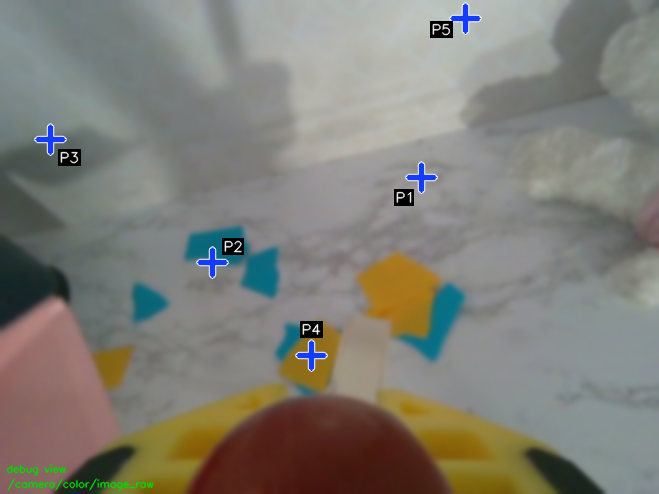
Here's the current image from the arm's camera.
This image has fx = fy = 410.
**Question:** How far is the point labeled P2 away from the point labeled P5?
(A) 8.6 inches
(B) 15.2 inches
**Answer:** (B)

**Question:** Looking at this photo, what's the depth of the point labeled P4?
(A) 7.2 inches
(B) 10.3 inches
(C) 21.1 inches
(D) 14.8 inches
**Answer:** (D)

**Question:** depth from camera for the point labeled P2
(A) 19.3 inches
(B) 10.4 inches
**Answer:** (A)

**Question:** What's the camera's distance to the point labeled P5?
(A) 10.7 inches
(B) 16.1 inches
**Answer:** (B)

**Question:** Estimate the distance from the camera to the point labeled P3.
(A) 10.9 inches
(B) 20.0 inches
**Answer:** (B)

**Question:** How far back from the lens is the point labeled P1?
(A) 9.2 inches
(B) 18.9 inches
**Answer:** (B)

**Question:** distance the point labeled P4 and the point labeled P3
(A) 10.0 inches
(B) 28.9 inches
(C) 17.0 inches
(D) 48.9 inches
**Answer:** (C)

